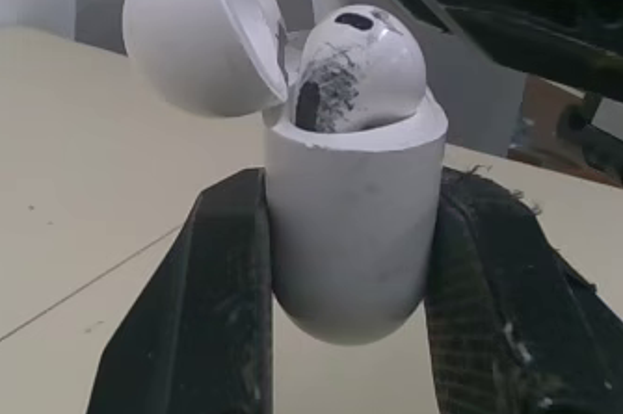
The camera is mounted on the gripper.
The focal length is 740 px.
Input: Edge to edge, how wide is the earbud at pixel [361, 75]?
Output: I'd say 1.4 centimeters.
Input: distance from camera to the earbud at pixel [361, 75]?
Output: That's 7.6 centimeters.
